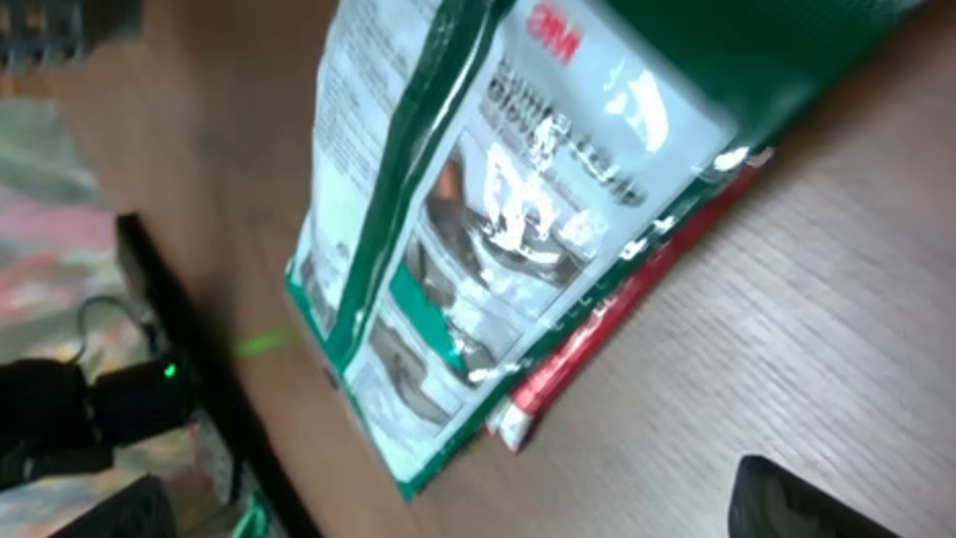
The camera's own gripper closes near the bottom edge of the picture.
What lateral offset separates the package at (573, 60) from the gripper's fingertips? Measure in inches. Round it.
1 inch to the right.

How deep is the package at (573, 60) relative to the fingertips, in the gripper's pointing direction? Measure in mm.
79 millimeters.

